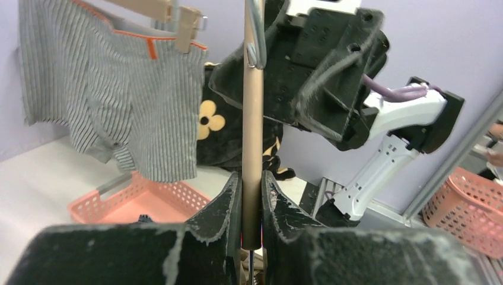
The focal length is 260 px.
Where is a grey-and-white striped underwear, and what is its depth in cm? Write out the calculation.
Pixel: (112, 84)
Opposite edges: (21, 57), (197, 119)
Apparent size = √((197 − 21)² + (119 − 57)²) = 187 px
True size ≈ 27.2 cm
Depth = focal length × true size / apparent size = 260 × 27.2 / 187 = 37.8 cm
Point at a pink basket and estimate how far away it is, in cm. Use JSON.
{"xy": [168, 201], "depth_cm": 64.6}
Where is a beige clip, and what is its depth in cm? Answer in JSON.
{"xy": [189, 14], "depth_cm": 32.0}
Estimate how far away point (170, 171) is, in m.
0.453
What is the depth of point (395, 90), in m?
0.400
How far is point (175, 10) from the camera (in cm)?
32.5
